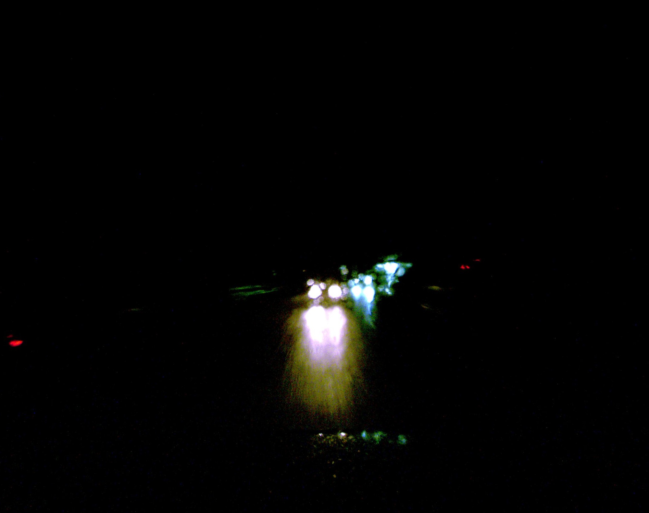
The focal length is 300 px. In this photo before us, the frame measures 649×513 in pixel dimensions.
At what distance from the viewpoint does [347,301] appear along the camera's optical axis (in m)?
18.6

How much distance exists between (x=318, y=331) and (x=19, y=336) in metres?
6.90

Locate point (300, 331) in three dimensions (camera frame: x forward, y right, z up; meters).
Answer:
(8.94, -0.74, -2.32)

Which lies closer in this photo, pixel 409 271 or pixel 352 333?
pixel 352 333

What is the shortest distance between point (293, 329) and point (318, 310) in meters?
4.82

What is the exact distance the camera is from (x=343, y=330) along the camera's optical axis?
9.11 m

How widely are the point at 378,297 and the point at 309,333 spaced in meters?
13.0

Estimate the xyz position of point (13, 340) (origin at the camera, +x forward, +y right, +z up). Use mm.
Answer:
(5184, -6207, -1659)

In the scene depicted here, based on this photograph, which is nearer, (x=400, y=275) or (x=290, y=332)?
(x=290, y=332)

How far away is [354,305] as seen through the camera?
647 inches

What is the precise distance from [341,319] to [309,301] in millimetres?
8446

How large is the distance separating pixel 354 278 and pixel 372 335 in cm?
5518

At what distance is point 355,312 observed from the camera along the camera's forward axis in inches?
523

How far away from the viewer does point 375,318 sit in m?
11.4

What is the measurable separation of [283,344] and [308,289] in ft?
86.5

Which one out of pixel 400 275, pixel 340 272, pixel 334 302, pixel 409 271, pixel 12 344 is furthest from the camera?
pixel 340 272

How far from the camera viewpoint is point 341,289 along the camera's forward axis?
18.6 m

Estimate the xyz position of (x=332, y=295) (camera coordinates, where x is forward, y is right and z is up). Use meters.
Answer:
(18.14, 0.49, -2.39)

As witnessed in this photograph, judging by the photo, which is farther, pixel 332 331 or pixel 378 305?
pixel 378 305

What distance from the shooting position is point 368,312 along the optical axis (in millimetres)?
13534

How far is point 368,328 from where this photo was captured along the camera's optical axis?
371 inches

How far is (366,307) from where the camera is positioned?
49.1 feet

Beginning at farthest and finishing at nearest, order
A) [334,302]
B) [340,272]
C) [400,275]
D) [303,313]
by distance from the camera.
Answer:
[340,272] → [400,275] → [334,302] → [303,313]
